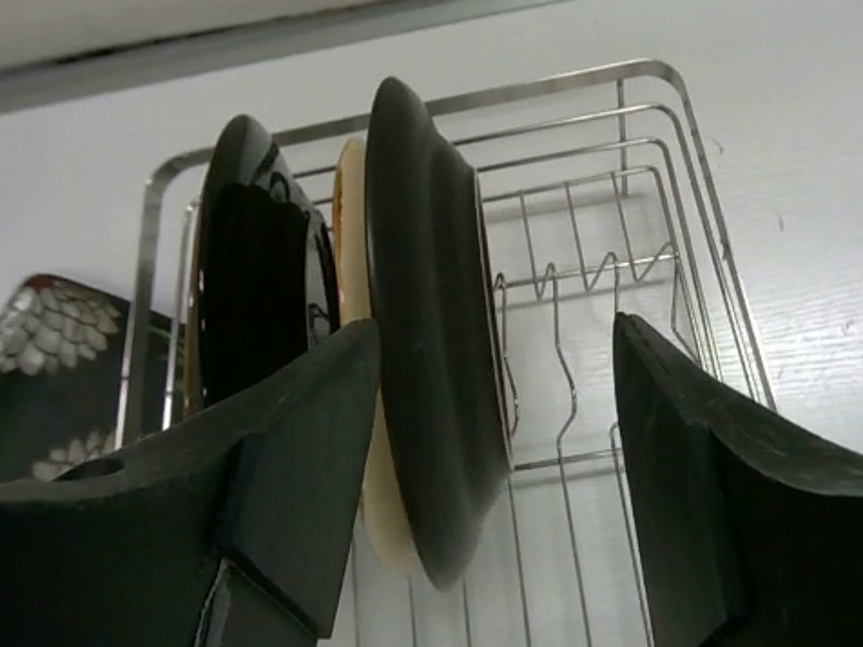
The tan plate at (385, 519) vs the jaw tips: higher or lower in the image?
Lower

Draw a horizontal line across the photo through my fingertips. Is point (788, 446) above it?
No

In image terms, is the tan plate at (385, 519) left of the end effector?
Yes

